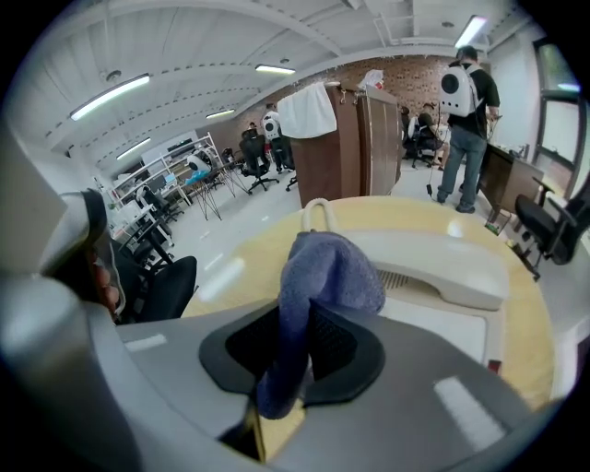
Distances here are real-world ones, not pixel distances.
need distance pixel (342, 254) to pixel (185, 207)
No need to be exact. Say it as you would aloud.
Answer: Four hundred sixty-three centimetres
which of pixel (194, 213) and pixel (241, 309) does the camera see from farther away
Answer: Pixel (194, 213)
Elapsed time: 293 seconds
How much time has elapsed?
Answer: 293 seconds
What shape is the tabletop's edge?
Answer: The tabletop has a curved, rounded edge.
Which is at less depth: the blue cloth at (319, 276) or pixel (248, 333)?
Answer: Pixel (248, 333)
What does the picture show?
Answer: A gripper holds a blue cloth over a wooden table with a pale telephone, in a busy room with office chairs and people wearing white backpacks.
